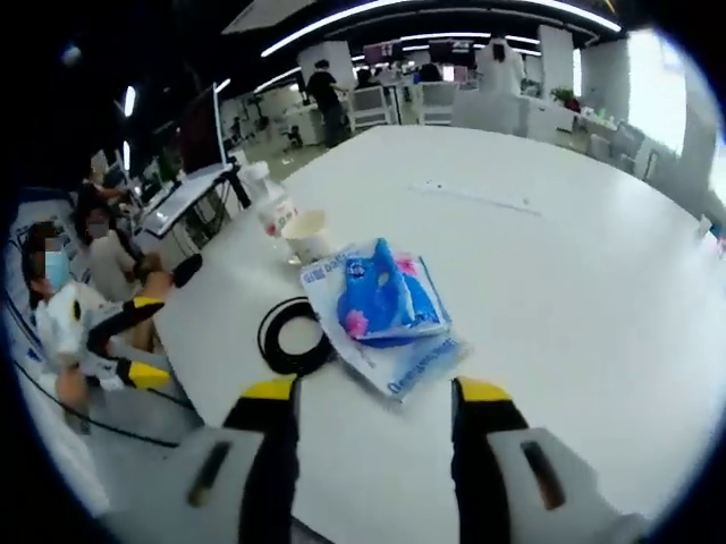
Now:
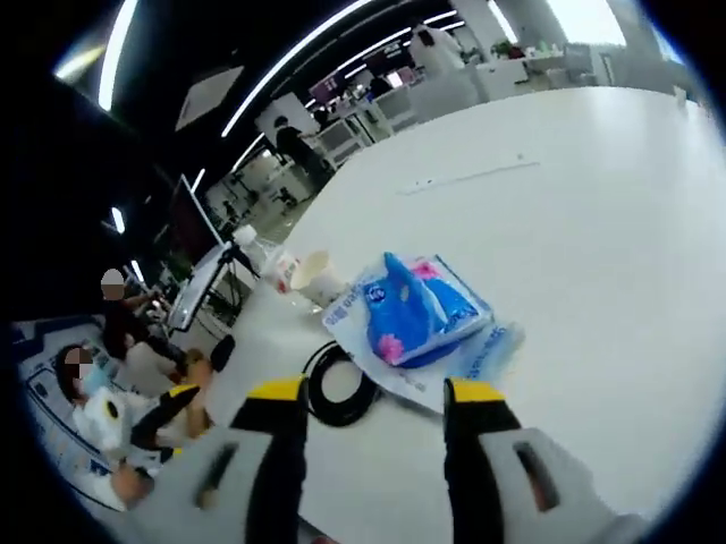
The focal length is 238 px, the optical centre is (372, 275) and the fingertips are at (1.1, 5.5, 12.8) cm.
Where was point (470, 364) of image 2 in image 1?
[417, 360]
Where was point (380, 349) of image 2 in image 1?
[347, 321]
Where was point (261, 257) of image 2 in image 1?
[261, 194]
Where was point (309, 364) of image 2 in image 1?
[272, 311]
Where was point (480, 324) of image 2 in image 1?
[438, 331]
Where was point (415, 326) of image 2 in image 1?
[383, 311]
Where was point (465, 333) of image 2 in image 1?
[423, 334]
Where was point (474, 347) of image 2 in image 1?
[425, 347]
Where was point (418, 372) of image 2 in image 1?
[373, 351]
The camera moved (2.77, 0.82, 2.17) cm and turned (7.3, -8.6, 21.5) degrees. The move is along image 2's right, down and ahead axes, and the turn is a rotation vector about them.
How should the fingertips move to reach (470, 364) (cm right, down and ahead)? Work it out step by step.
Match in image 1: (417, 360)
Lens distortion: too large to triangulate
Depth by eye ≈ 17.8 cm
Right of the camera ≈ 8.2 cm
Down from the camera ≈ 7.5 cm
Offset = (right, down, depth) - fingertips = (8.2, 7.5, 17.8) - (1.1, 5.5, 12.8) = (7.1, 2.0, 5.0) cm
Would the fingertips close on that exact spot? no
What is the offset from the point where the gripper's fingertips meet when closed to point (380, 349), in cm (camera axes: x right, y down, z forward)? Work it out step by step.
Match in image 1: (347, 321)
Lens distortion: small
Without the rotation = (347, 321) rotated by (-7.3, 8.6, -21.5) degrees = (407, 352)
Parallax in x = 407 - 380 = 27 px
Pixels from centre = 407 - 372 = 35 px
Depth = (focal length × move right - pixels from centre × move ahead) / parallax = (238 × 2.77 - 35 × 2.17) / 27 = (659.26 - 75.95) / 27 = 583.31 / 27 = 21.6 cm
Right of the camera ≈ 0.7 cm
Down from the camera ≈ 7.0 cm
Offset = (right, down, depth) - fingertips = (0.7, 7.0, 21.6) - (1.1, 5.5, 12.8) = (-0.4, 1.5, 8.8) cm
Would the fingertips close on that exact spot? no
